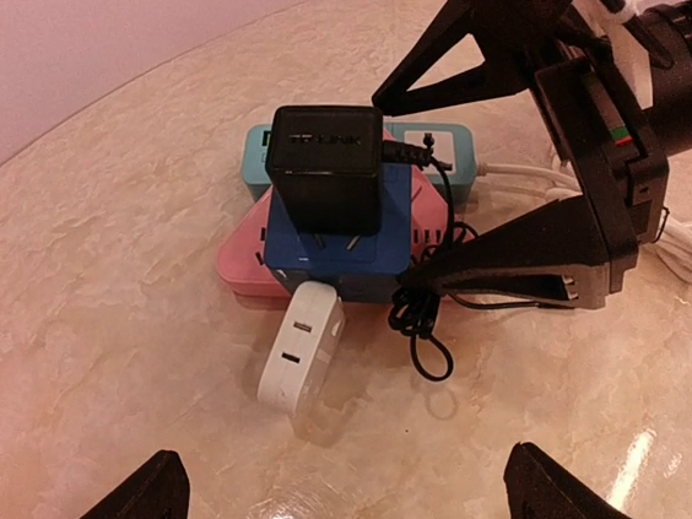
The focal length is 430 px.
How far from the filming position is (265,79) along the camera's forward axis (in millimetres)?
440

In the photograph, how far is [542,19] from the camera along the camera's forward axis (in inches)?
3.48

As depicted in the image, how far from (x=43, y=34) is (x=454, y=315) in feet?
1.654

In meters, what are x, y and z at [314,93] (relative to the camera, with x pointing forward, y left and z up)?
(0.411, 0.031, 0.165)

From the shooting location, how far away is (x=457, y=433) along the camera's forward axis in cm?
19.8

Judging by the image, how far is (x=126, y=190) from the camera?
1.090ft

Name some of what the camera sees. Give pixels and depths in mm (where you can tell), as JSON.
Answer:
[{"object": "pink block", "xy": [241, 264], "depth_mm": 219}, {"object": "black cord", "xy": [425, 331]}, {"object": "white adapter", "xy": [302, 346], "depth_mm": 162}, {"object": "blue socket block", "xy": [352, 259], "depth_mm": 169}, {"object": "teal block", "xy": [441, 151]}, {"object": "black plug", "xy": [326, 183], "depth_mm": 132}]

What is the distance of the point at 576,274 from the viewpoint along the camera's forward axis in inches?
4.68

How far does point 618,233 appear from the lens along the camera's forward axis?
102mm

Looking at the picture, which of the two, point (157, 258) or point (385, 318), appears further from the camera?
point (157, 258)

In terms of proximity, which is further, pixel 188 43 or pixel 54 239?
pixel 188 43

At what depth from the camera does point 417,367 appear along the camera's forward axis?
0.220m

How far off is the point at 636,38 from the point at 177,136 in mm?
381

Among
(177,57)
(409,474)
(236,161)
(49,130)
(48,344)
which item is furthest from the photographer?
(177,57)

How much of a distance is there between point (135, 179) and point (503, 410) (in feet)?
1.083

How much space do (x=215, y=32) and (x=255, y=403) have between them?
20.90 inches

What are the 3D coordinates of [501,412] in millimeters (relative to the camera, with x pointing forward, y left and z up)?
(203, -79, -78)

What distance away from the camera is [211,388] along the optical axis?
0.721 ft
